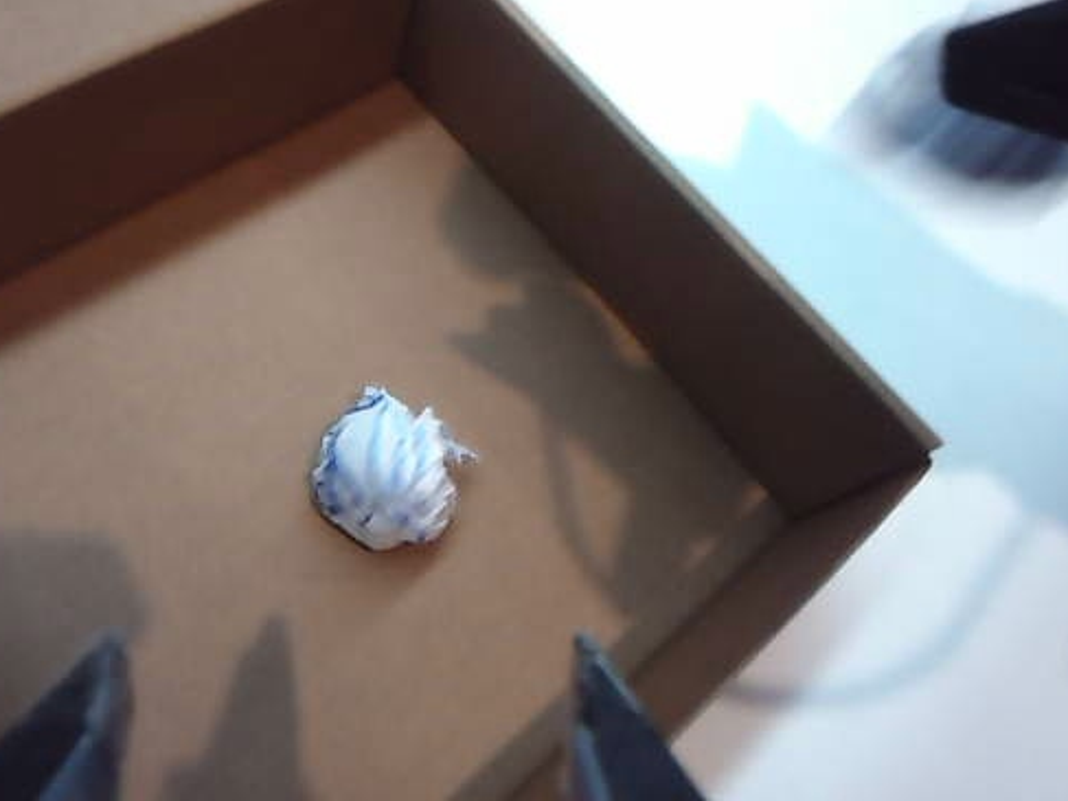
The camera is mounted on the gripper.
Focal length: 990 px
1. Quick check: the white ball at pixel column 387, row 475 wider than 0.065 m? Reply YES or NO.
NO
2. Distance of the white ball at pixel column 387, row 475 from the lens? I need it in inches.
9.4 in
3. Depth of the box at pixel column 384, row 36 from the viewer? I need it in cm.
30.2 cm
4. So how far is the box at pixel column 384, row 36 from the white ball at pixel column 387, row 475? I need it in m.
0.136 m
